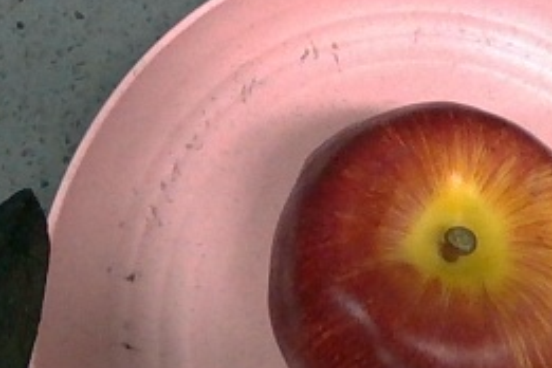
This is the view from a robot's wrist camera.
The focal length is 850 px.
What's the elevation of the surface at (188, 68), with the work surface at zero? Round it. 0.03 m
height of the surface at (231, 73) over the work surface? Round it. 0.02 m
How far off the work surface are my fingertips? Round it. 0.15 m
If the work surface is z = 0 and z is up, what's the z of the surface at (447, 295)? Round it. 0.08 m
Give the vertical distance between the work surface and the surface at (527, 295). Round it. 0.08 m
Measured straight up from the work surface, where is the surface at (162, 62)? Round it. 0.03 m
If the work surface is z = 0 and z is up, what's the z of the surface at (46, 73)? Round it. 0.00 m
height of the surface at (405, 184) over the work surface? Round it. 0.08 m
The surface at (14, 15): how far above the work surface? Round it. 0.00 m
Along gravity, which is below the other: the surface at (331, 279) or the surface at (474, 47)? the surface at (474, 47)
